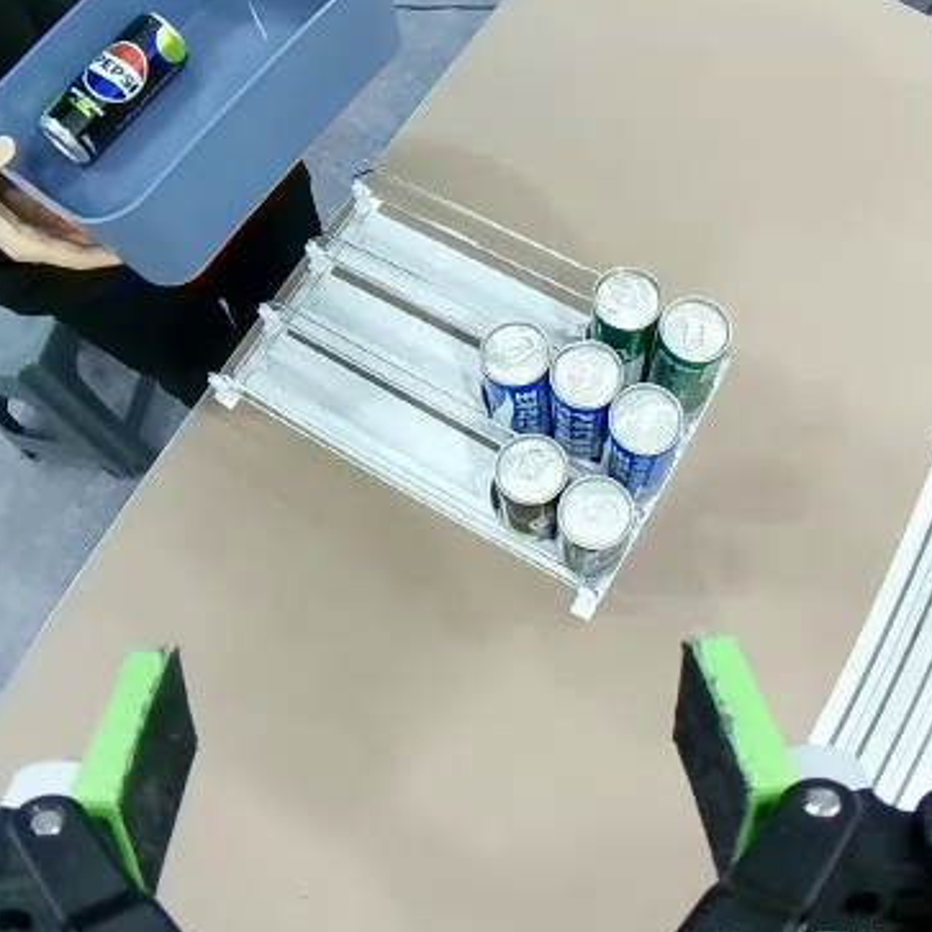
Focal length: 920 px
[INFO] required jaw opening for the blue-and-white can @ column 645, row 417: 0.048 meters.
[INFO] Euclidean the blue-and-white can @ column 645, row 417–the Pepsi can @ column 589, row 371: 0.051 meters.
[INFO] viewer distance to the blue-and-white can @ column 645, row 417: 0.616 meters.
